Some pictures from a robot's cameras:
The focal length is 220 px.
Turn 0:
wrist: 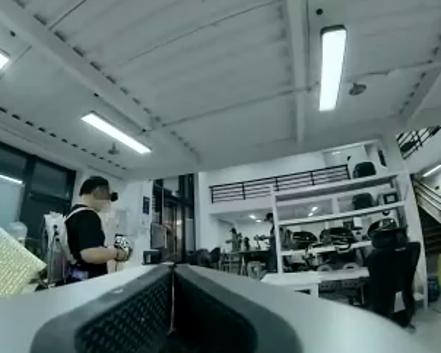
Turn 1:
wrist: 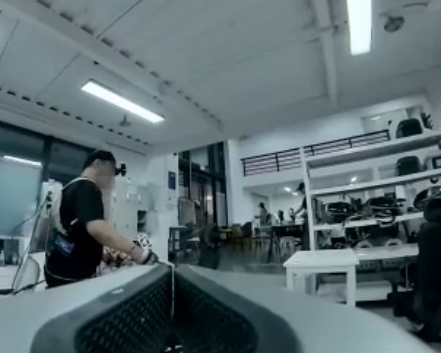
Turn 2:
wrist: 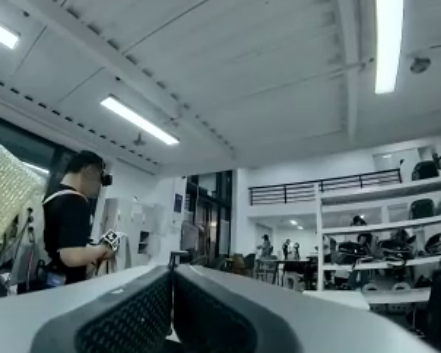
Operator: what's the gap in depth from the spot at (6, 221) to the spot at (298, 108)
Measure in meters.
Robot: roughly 2.68 meters
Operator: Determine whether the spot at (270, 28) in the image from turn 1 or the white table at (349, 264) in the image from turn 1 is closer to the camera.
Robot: the white table at (349, 264) in the image from turn 1
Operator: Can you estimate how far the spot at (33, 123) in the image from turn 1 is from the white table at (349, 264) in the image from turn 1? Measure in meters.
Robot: roughly 4.61 meters
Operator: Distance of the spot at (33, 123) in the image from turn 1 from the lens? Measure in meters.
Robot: roughly 2.82 meters
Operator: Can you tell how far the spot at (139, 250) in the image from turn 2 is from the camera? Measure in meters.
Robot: roughly 3.76 meters
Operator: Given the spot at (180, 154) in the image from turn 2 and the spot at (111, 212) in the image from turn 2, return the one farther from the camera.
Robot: the spot at (180, 154) in the image from turn 2
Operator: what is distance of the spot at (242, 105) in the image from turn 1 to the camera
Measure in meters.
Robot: roughly 3.57 meters
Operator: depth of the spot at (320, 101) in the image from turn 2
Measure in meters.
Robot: roughly 2.71 meters
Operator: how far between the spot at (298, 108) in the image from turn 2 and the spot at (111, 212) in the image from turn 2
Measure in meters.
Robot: roughly 3.31 meters
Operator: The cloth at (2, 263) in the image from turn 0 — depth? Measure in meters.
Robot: roughly 0.19 meters
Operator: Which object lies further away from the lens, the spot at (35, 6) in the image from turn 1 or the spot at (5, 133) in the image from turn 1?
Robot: the spot at (5, 133) in the image from turn 1
